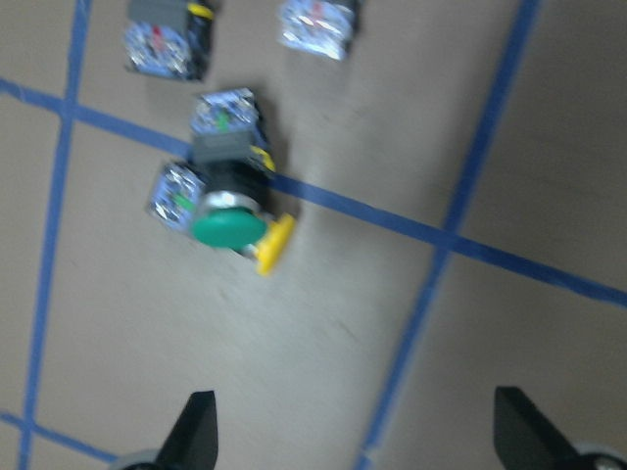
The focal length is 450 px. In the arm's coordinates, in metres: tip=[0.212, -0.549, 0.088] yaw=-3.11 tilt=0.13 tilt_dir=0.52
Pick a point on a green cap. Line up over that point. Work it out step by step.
Green cap: at (227, 227)
Where the gripper would land: (360, 294)
Gap right in the image ≈ -0.073 m
Gap up in the image ≈ 0.047 m
Image right, in the arm's axes = (cos(yaw), sin(yaw)) = (cos(-3.11), sin(-3.11)) = (-1.000, -0.032)
Image up, in the arm's axes = (-sin(yaw), cos(yaw)) = (0.032, -1.000)
Move = gap right * image right + gap up * image up = -0.073 * (-1.000, -0.032) + 0.047 * (0.032, -1.000) = (0.075, -0.045) m
New position = tip + move = (0.212, -0.549) + (0.075, -0.045) = (0.287, -0.594) m
Length of the move = sqrt(0.075^2 + (-0.045)^2) = 0.087 m
Lined up before the move (within 0.02 m)? 0.087 >= 0.02, so no
